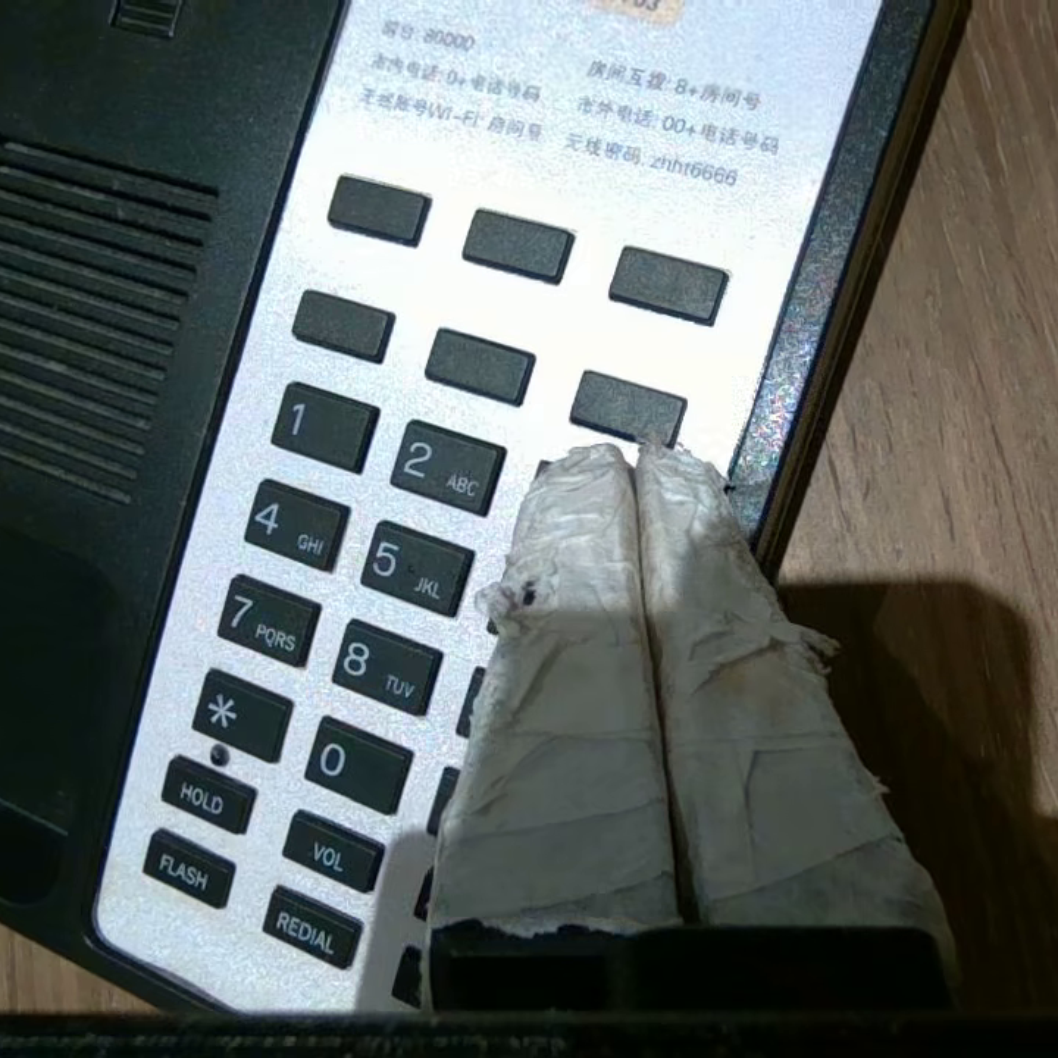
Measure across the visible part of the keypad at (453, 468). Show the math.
True span ≈ 1.4 cm
Endpoints: (399, 450), (495, 483)
Span in pixels = √((495 − 399)² + (483 − 450)²) = 102 px
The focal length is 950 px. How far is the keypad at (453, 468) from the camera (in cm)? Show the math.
Distance = focal length × true span / span in pixels = 950 × 1.4 / 102 = 13.0 cm
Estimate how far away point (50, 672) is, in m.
0.152
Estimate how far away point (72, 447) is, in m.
0.143
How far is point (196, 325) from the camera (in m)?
0.136
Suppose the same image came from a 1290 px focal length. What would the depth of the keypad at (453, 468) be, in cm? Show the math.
Distance = focal length × true span / span in pixels = 1290 × 1.4 / 102 = 17.7 cm
